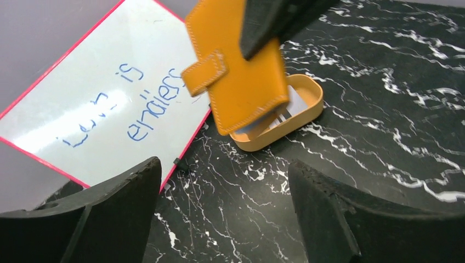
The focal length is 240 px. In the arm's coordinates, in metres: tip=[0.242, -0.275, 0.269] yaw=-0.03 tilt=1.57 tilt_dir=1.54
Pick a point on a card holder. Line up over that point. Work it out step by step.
Card holder: at (244, 84)
Going straight down, the gripper lands at: (290, 254)
Error right in the picture ≈ 0.023 m, ignoring height (the point only appears left of the landing spot because of the viewpoint)
Error up in the picture ≈ 0.041 m
Picture right, in the arm's axes = (cos(yaw), sin(yaw)) = (cos(-0.03), sin(-0.03)) = (1.000, -0.030)
Picture up, in the arm's axes = (-sin(yaw), cos(yaw)) = (0.030, 1.000)
Move = error right × picture right + error up × picture up = 0.023 × (1.000, -0.030) + 0.041 × (0.030, 1.000) = (0.024, 0.040) m
New position = tip + move = (0.242, -0.275) + (0.024, 0.040) = (0.266, -0.235) m
Length of the move = √(0.024² + 0.040²) = 0.047 m
Already lined up (within 0.02 m)? 0.047 ≥ 0.02, so no
